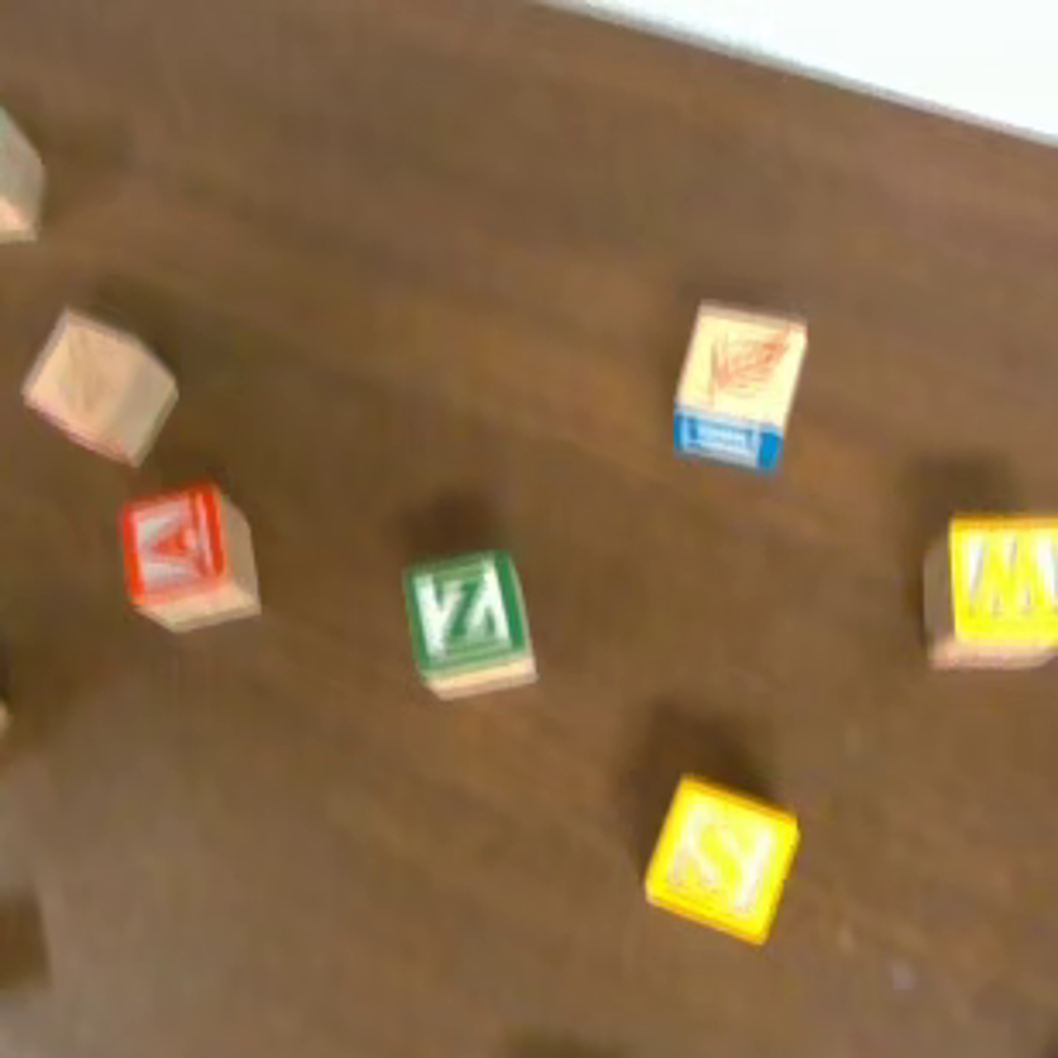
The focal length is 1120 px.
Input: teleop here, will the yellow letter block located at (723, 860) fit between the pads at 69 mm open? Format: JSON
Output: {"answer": true}
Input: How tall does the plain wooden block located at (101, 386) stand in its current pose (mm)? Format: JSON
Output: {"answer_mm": 32}
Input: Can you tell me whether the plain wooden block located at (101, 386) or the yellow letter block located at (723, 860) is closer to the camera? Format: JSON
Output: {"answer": "yellow letter block"}
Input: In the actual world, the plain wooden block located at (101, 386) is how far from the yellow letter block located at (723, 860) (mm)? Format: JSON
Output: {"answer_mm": 229}
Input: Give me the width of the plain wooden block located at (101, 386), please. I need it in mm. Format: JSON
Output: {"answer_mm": 42}
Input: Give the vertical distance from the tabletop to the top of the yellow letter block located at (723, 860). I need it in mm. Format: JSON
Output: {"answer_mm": 33}
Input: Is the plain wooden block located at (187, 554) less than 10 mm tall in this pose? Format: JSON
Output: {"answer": false}
